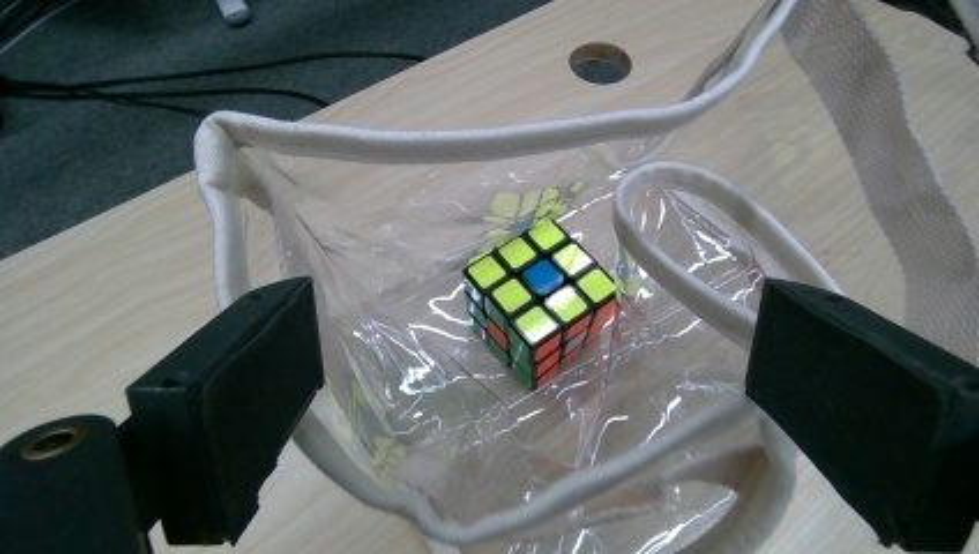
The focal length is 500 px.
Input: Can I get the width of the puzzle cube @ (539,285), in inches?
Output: 2.8 in
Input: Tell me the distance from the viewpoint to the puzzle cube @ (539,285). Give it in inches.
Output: 9.6 in
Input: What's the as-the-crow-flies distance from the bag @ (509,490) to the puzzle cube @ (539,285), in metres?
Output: 0.103 m
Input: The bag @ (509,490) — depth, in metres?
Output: 0.249 m
